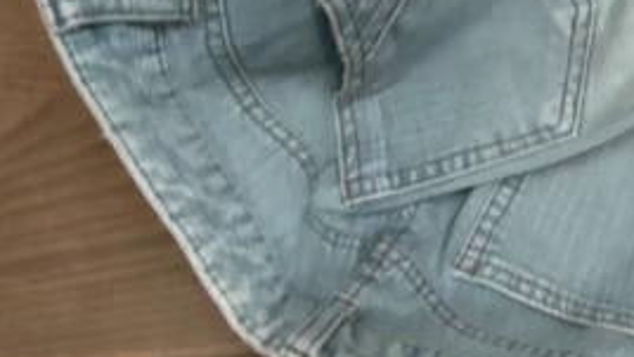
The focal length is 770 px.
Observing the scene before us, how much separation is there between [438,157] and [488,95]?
35mm

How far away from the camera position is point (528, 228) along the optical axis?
0.36 meters

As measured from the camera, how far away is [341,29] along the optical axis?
33.0cm

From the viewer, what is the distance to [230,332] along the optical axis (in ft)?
1.18

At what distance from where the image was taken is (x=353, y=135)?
1.128ft

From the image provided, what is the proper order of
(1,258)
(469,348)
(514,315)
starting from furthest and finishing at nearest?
(1,258), (514,315), (469,348)

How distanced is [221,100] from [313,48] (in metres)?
0.04

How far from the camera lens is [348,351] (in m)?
0.30

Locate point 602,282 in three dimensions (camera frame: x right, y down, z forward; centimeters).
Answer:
(13.3, 4.9, 34.3)

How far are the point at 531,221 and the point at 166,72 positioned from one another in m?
0.17

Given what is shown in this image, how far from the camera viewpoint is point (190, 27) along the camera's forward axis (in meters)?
0.33

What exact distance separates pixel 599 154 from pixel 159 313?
0.718 feet

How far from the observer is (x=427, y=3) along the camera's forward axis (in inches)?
12.94

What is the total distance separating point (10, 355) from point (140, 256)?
6.6cm

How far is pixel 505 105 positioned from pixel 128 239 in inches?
7.09

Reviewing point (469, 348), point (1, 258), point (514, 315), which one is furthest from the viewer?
point (1, 258)

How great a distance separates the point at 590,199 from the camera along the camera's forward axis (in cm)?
35.9

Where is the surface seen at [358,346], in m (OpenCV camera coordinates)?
(0.017, 0.066, 0.302)

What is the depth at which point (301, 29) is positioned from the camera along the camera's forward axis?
0.34 metres

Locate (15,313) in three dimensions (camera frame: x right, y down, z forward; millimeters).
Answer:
(-127, 59, 368)

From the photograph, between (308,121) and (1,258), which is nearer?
(308,121)

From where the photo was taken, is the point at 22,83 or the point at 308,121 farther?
the point at 22,83

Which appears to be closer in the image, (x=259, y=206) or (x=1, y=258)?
(x=259, y=206)
